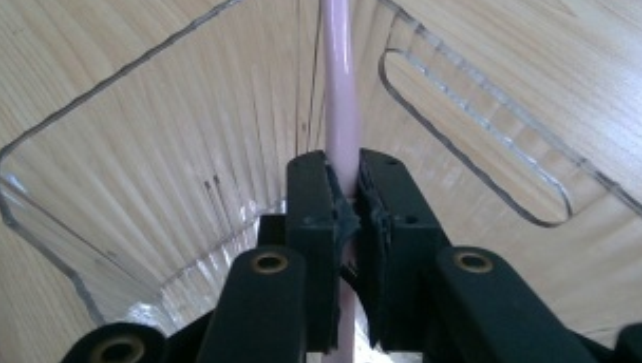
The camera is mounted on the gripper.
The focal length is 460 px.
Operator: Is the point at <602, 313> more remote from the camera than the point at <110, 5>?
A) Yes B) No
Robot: B)
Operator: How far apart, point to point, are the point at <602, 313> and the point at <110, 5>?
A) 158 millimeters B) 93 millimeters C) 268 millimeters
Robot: C)
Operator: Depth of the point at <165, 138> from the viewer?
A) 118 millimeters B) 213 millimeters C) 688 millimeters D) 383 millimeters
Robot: A)
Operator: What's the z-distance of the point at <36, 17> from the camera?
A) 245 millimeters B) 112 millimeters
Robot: A)
